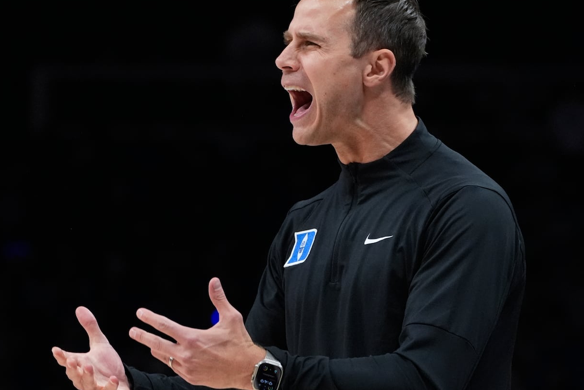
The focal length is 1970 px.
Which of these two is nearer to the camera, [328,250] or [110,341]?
[328,250]

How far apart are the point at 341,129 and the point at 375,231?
48cm

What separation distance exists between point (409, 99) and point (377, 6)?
0.31 metres

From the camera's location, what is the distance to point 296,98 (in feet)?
18.5

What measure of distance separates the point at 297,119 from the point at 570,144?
15.7 metres

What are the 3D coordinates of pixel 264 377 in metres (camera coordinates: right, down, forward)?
(-0.06, 0.39, 4.26)

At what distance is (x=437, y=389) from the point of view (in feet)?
14.0

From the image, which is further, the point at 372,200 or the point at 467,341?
the point at 372,200

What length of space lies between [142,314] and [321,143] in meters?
1.45

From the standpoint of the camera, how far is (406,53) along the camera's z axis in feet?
18.0

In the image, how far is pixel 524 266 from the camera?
4.95 metres

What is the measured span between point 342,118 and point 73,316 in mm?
14233

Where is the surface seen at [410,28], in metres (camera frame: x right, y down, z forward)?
(0.33, -0.47, 5.51)

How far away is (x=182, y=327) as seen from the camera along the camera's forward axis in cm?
419

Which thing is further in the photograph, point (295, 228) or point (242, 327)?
point (295, 228)

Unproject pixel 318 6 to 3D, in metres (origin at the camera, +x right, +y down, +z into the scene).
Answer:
(0.07, -0.52, 5.41)

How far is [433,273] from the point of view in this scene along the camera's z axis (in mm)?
4552

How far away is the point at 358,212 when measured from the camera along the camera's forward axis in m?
5.26

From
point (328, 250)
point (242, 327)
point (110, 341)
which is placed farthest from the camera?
point (110, 341)

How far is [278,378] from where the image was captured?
4273 millimetres

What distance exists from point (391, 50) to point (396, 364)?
4.50ft

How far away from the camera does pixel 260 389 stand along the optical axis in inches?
167

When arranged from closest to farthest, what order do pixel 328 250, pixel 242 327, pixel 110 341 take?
pixel 242 327 < pixel 328 250 < pixel 110 341
